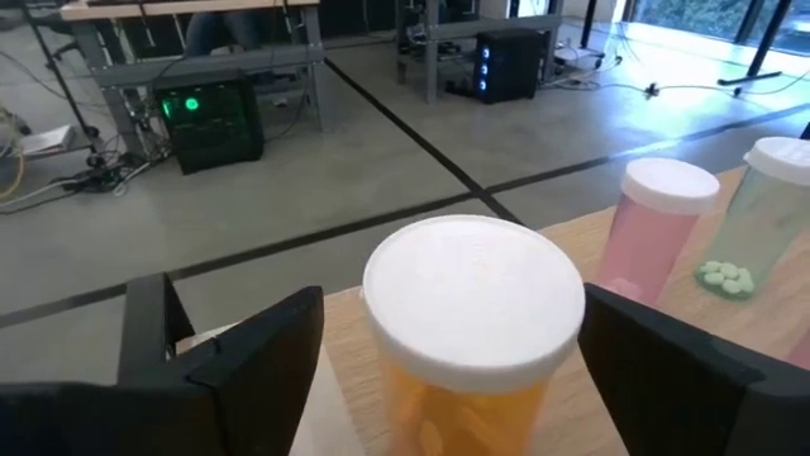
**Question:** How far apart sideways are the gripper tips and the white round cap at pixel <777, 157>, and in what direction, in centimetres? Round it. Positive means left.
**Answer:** -12

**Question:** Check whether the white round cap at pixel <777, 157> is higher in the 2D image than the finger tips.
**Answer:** yes

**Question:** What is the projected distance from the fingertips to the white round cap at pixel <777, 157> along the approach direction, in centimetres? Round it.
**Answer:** 4

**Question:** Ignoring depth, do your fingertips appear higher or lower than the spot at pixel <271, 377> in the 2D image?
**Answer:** higher

